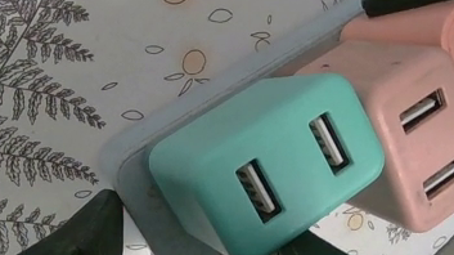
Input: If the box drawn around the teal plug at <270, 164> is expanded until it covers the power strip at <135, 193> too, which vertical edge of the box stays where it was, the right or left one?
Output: Right.
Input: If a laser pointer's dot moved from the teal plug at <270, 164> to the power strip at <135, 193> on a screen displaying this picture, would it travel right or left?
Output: Left.
